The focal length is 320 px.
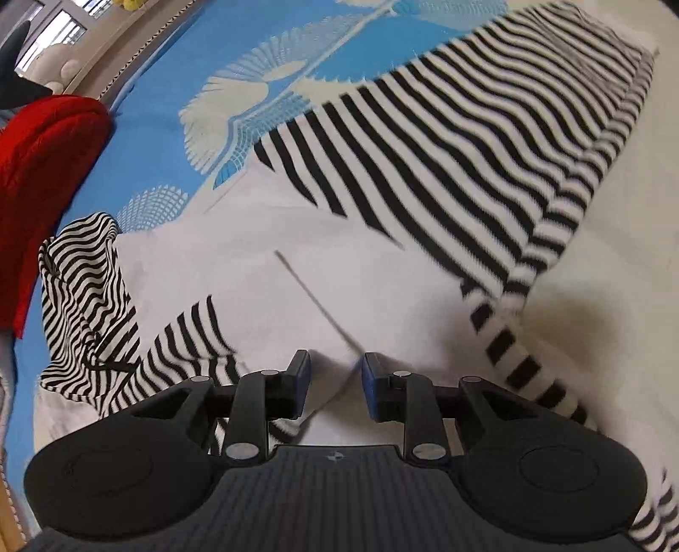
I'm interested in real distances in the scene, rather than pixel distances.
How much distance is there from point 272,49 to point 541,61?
32.1 cm

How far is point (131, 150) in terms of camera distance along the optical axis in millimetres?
402

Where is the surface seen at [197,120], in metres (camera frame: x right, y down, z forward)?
(-0.173, -0.204, 0.329)

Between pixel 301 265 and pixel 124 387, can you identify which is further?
pixel 124 387

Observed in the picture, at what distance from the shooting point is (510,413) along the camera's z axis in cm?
7.1

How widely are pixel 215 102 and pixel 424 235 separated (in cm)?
31.5

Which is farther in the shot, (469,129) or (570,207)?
(469,129)

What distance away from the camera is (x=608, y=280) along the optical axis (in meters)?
0.127

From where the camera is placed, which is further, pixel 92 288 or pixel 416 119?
pixel 92 288

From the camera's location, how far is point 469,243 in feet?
0.541

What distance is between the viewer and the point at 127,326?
0.854 feet

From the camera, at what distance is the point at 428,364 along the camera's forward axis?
0.155 m

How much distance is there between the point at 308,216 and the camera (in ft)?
0.687

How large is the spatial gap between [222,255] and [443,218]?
6.23 inches

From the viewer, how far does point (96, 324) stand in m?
0.285

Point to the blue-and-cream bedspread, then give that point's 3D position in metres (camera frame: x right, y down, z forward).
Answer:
(161, 111), at (-0.281, -0.279, 0.398)

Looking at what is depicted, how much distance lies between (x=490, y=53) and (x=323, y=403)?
0.947 feet

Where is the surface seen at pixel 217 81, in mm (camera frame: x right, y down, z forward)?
(-164, -277, 347)
